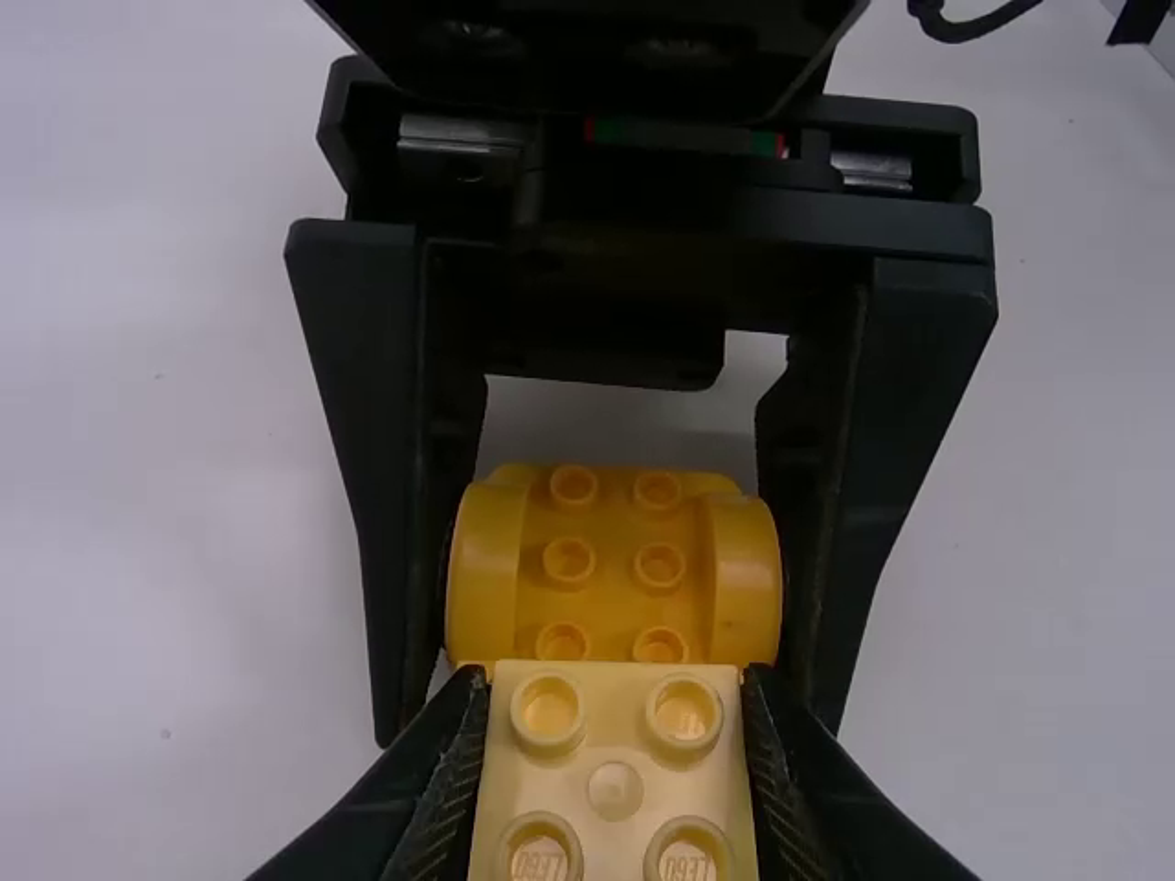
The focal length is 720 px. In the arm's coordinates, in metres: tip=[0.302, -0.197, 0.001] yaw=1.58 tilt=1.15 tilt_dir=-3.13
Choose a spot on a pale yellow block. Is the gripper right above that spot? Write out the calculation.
Pale yellow block: at (615, 793)
Where the gripper would land: (606, 707)
Gap right in the image ≈ 0.002 m
Gap up in the image ≈ -0.011 m
Image right, in the arm's axes = (cos(yaw), sin(yaw)) = (cos(1.58), sin(1.58)) = (-0.009, 1.000)
Image up, in the arm's axes = (-sin(yaw), cos(yaw)) = (-1.000, -0.009)
Move = gap right × image right + gap up × image up = 0.002 × (-0.009, 1.000) + (-0.011) × (-1.000, -0.009) = (0.011, 0.002) m
Target = tip + move = (0.302, -0.197) + (0.011, 0.002) = (0.313, -0.195) m
Distance to move = √(0.011² + 0.002²) = 0.011 m
Lined up (within 0.02 m)? 0.011 < 0.02, so yes
